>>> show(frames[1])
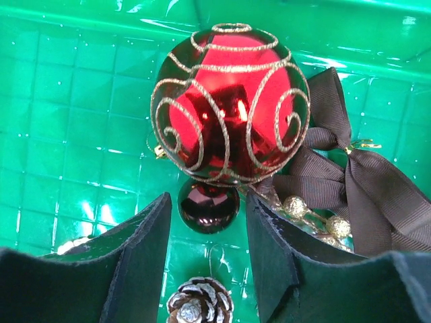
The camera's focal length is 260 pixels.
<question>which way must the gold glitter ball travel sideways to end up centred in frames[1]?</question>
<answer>left</answer>
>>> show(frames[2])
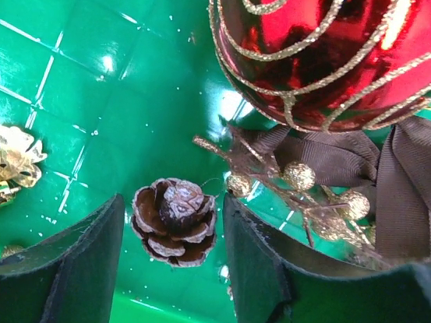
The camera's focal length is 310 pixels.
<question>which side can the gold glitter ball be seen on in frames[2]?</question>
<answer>right</answer>
